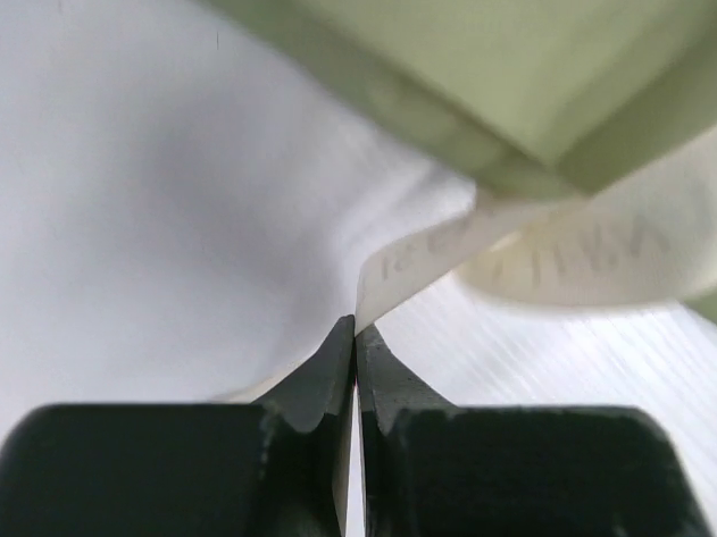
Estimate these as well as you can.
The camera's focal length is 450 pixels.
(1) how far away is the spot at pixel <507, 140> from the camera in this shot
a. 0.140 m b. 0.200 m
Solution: a
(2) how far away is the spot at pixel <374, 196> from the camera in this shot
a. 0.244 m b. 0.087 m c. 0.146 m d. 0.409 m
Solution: c
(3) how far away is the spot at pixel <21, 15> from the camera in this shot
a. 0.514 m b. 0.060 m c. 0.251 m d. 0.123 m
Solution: d
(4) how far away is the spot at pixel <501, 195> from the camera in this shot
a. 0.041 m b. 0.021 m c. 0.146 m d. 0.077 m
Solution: c
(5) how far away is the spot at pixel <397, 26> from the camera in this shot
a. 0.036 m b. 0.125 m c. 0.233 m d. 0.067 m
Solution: b
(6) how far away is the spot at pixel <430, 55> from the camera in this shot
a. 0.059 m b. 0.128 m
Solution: b
